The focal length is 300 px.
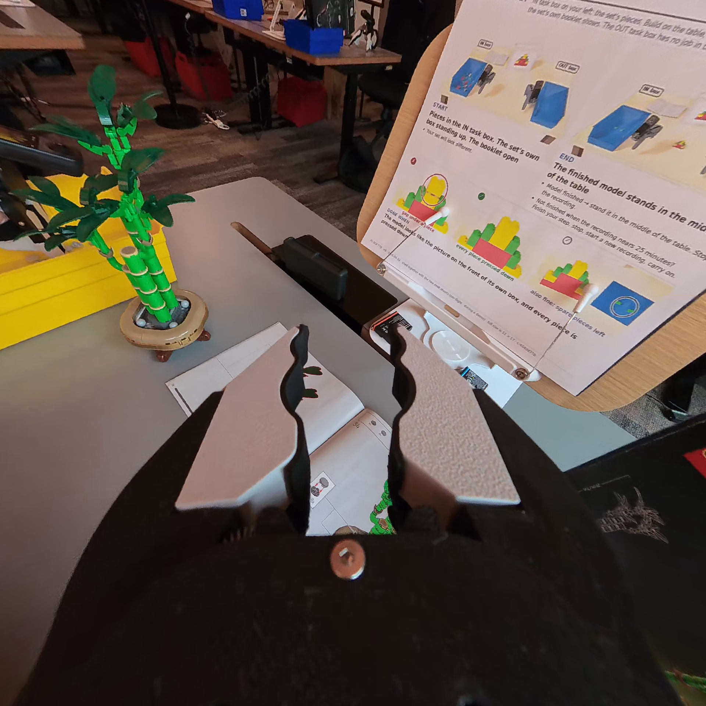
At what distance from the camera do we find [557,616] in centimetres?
4.4

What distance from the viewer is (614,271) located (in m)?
0.236

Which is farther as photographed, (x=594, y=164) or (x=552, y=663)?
(x=594, y=164)

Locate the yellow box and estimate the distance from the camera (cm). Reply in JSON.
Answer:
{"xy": [57, 282], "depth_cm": 37.5}

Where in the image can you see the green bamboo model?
[129, 229]

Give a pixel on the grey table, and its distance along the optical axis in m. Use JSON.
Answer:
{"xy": [76, 420], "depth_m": 0.344}

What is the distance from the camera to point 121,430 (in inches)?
13.51

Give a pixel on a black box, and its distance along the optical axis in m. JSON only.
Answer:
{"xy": [630, 535], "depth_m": 0.181}

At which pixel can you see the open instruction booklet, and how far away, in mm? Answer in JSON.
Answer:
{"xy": [336, 424], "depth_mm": 374}

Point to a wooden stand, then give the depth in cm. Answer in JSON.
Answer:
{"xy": [424, 90], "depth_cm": 29.3}

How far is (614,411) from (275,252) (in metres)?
1.631

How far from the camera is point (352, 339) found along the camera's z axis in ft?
1.528

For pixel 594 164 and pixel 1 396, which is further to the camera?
pixel 1 396

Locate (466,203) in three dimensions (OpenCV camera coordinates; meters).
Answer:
(0.113, -0.148, 0.293)

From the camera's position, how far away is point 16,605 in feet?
0.817

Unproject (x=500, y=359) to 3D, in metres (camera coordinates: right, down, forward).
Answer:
(0.145, 0.006, 0.291)

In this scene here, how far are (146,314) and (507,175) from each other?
0.442 metres

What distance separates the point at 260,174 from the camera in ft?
7.390

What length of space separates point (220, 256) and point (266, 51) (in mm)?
2401

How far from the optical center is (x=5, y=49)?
98.3cm

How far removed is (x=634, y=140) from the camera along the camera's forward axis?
211 millimetres

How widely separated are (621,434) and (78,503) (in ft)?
2.188

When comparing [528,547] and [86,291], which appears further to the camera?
[86,291]
